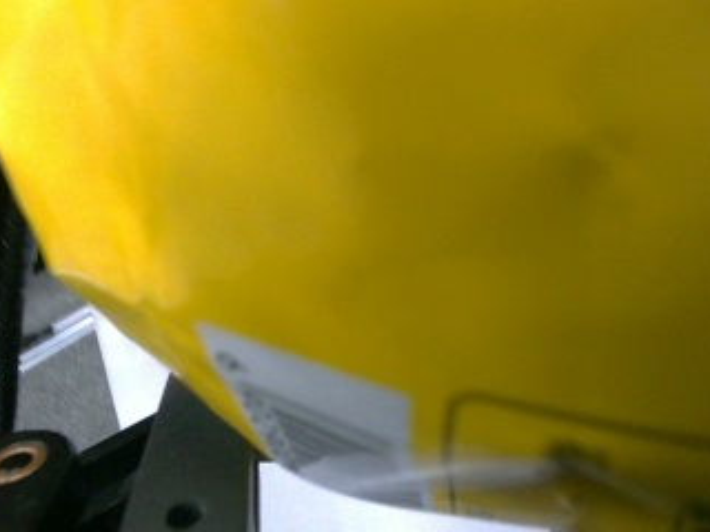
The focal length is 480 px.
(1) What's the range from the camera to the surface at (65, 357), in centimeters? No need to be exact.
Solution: That's 114cm.
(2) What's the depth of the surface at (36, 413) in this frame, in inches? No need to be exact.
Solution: The camera is 42in from the surface at (36, 413).
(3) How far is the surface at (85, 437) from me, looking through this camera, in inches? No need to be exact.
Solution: Somewhere near 39in.
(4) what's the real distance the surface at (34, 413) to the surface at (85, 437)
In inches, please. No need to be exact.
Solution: roughly 7in
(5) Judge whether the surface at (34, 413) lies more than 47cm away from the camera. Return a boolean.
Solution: True
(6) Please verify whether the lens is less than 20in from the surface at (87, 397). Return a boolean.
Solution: False
